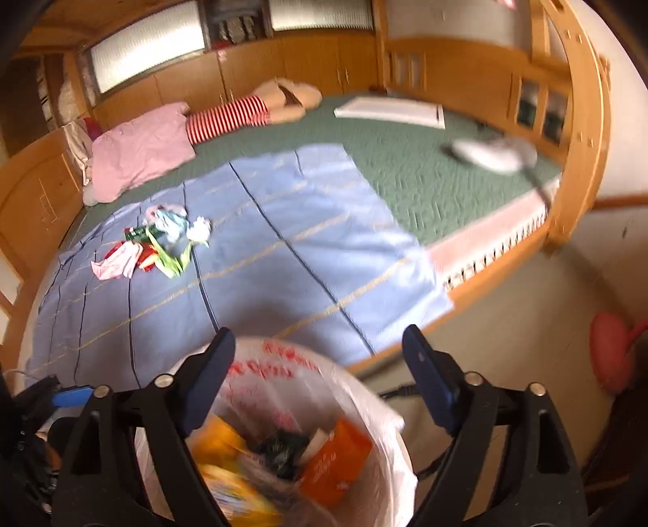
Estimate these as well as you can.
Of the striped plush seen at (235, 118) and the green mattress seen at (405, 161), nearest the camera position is the green mattress.
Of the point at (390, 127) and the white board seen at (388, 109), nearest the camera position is the point at (390, 127).
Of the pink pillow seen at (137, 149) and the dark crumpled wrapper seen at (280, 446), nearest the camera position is the dark crumpled wrapper.
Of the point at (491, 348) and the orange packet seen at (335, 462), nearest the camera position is the orange packet seen at (335, 462).
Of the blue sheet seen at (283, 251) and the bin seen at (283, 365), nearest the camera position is the bin.
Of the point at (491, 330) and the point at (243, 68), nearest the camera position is the point at (491, 330).
